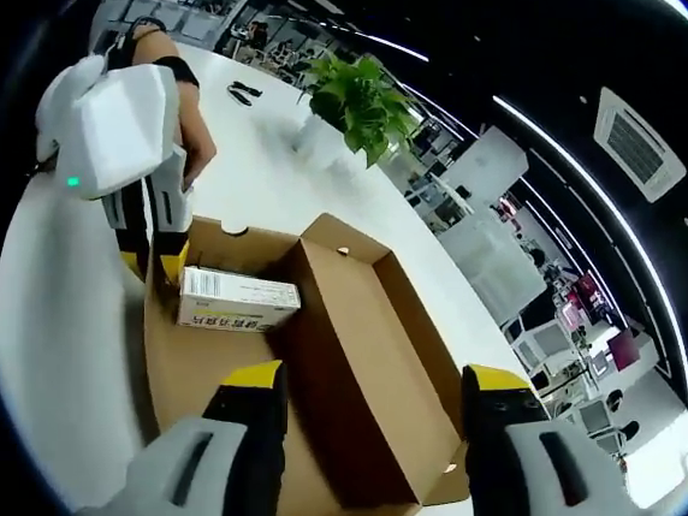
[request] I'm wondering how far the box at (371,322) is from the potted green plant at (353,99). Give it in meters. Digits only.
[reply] 0.529
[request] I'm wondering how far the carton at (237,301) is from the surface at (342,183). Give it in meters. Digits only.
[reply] 0.588
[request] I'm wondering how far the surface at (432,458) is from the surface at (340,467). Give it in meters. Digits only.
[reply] 0.091
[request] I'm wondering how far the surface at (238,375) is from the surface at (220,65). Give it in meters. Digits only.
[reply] 1.394
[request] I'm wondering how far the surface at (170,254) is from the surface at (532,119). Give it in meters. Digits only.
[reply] 4.700
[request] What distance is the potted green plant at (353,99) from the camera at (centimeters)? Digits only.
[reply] 53.4
